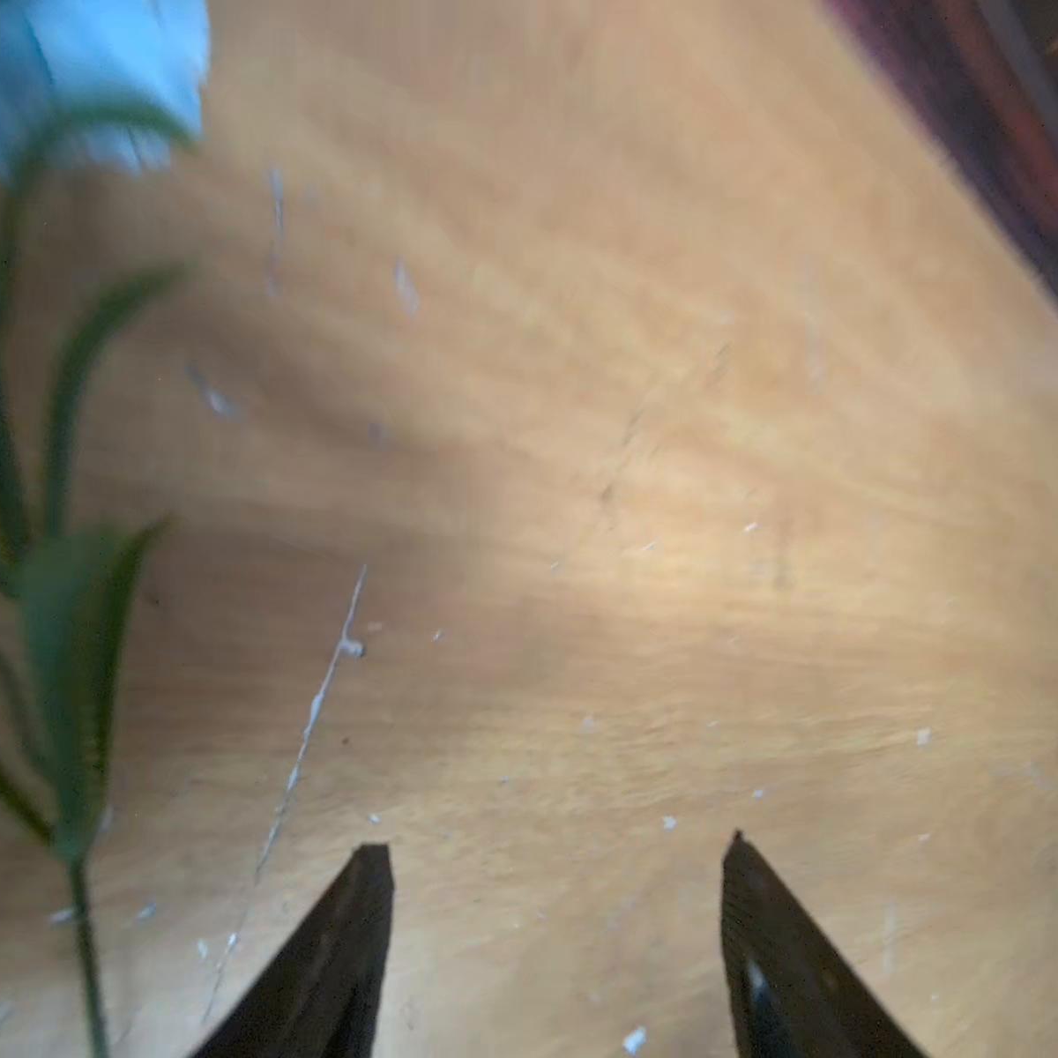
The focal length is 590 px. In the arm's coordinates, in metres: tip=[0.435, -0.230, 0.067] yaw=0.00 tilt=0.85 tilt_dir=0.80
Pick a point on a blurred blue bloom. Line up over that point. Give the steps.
Blurred blue bloom: at (78, 73)
Going straight down, the gripper lands at: (404, 791)
Gap right in the picture ~ -0.067 m
Gap up in the picture ~ 0.127 m
Picture right, in the arm's axes = (cos(yaw), sin(yaw)) = (cos(0.00), sin(0.00)) = (1.000, 0.000)
Picture up, in the arm's axes = (-sin(yaw), cos(yaw)) = (0.000, 1.000)
Move = gap right * picture right + gap up * picture up = -0.067 * (1.000, 0.000) + 0.127 * (0.000, 1.000) = (-0.067, 0.127) m
Goal = tip + move = (0.435, -0.230) + (-0.067, 0.127) = (0.368, -0.103) m
Distance to move = sqrt((-0.067)**2 + 0.127**2) = 0.144 m
Lined up already (within 0.02 m)? 0.144 >= 0.02, so no
